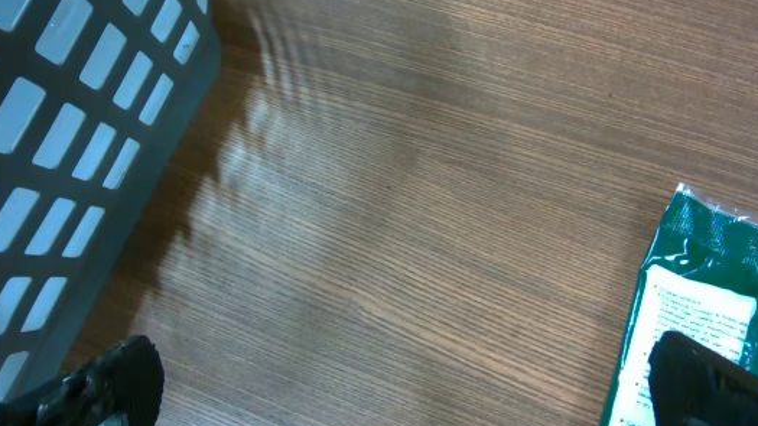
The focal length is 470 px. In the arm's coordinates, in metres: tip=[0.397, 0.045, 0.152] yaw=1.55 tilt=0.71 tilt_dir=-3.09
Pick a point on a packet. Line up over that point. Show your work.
Packet: at (750, 286)
Where the gripper would land: (425, 334)
Offset right in the image ≈ 0.165 m
Offset up in the image ≈ 0.023 m
Image right, in the arm's axes = (cos(yaw), sin(yaw)) = (cos(1.55), sin(1.55)) = (0.021, 1.000)
Image up, in the arm's axes = (-sin(yaw), cos(yaw)) = (-1.000, 0.021)
Move = offset right × image right + offset up × image up = 0.165 × (0.021, 1.000) + 0.023 × (-1.000, 0.021) = (-0.020, 0.165) m
Target = tip + move = (0.397, 0.045) + (-0.020, 0.165) = (0.377, 0.210) m
Distance to move = √((-0.020)² + 0.165²) = 0.166 m
Lined up to begin with (within 0.02 m)? 0.166 ≥ 0.02, so no
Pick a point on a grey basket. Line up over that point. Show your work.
Grey basket: at (83, 42)
Where the gripper would land: (425, 334)
Offset right in the image ≈ -0.130 m
Offset up in the image ≈ 0.111 m
Image right, in the arm's axes = (cos(yaw), sin(yaw)) = (cos(1.55), sin(1.55)) = (0.021, 1.000)
Image up, in the arm's axes = (-sin(yaw), cos(yaw)) = (-1.000, 0.021)
Move = offset right × image right + offset up × image up = -0.130 × (0.021, 1.000) + 0.111 × (-1.000, 0.021) = (-0.114, -0.128) m
Target = tip + move = (0.397, 0.045) + (-0.114, -0.128) = (0.283, -0.083) m
Distance to move = √((-0.114)² + (-0.128)²) = 0.171 m
Lined up to begin with (within 0.02 m)? 0.171 ≥ 0.02, so no
